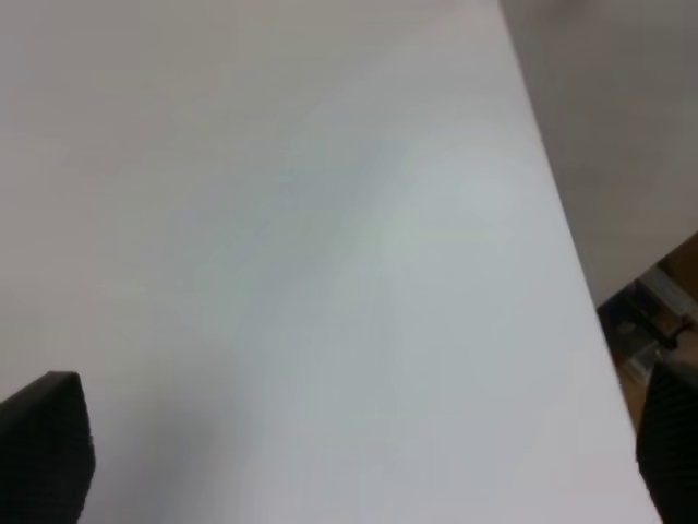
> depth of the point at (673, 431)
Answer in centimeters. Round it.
11 cm.
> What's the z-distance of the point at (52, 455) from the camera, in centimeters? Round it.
10 cm.
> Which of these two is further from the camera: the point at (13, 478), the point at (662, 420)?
The point at (662, 420).
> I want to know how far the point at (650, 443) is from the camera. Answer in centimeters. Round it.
12 cm.
